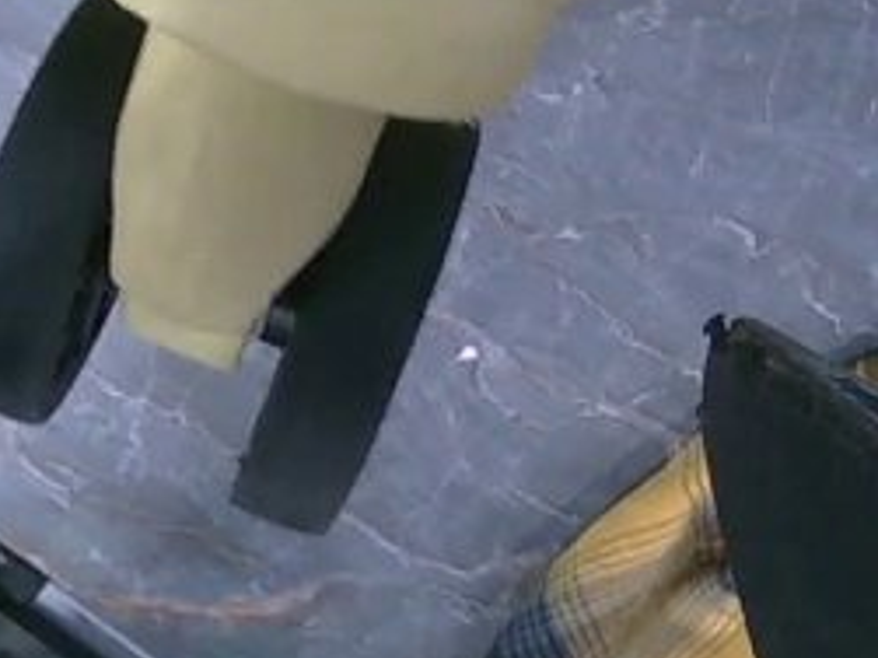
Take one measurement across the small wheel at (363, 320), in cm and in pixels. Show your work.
Physical span ~ 1.4 cm
Endpoints: (288, 292), (412, 339)
Apparent span = sqrt((412 - 288)**2 + (339 - 292)**2) = 133 px
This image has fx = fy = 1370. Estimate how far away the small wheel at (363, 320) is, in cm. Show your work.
Depth = focal length * physical span / apparent span = 1370 * 1.4 / 133 = 14.4 cm
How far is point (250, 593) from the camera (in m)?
0.418
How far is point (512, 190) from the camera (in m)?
0.348
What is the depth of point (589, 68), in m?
0.332
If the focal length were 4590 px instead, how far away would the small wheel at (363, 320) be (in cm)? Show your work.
Depth = focal length * physical span / apparent span = 4590 * 1.4 / 133 = 48.3 cm
